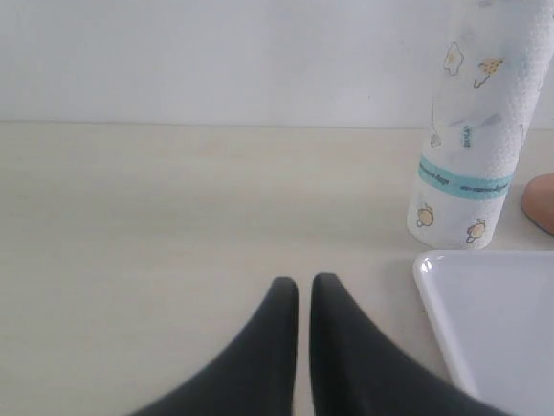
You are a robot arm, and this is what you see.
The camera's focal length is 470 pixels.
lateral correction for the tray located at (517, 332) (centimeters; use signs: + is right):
15.5
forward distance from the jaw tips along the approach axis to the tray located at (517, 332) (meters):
0.195
